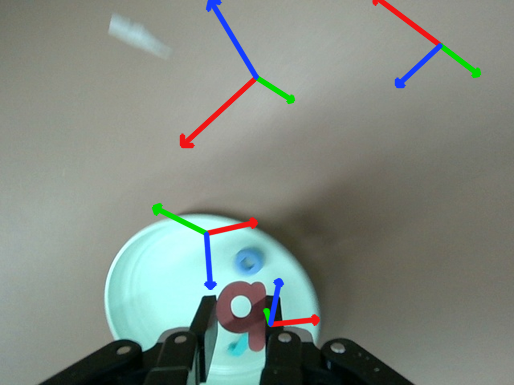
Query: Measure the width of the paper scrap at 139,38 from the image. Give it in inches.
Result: ~0.7 inches
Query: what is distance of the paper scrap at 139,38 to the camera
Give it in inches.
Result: ~9.9 inches
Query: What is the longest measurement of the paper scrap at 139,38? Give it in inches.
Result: ~2.2 inches
